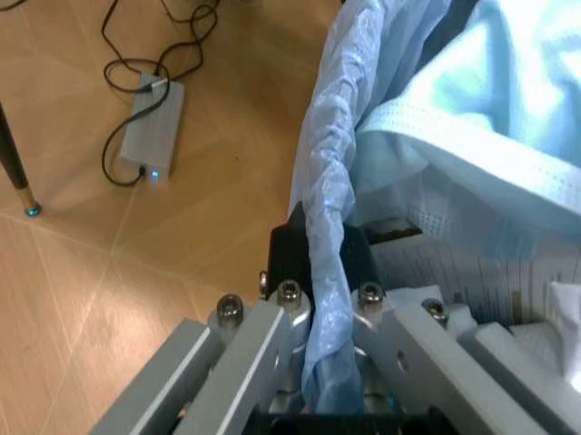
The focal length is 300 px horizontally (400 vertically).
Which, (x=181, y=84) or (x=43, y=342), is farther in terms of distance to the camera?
(x=181, y=84)

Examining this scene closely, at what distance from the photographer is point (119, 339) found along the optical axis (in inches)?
29.90

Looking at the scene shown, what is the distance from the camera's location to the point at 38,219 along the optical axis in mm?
782

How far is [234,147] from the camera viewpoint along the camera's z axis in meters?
1.030

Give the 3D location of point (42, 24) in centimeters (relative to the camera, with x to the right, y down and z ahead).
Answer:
(-79.2, -47.5, 95.0)

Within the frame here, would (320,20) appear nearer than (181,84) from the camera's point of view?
No

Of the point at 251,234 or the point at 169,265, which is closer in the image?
the point at 169,265

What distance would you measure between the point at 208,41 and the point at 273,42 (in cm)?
27.0

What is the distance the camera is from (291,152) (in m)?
1.096

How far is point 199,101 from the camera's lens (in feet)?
3.412

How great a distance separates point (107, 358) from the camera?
0.740 metres

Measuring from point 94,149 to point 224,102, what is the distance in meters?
0.427

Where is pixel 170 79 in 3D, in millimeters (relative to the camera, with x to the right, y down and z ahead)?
(-409, -367, 1021)

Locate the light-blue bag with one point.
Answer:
[327,236]

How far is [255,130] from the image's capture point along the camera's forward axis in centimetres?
107.9

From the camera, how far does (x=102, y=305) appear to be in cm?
77.0

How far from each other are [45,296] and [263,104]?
0.797 m

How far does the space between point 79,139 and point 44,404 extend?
539 millimetres
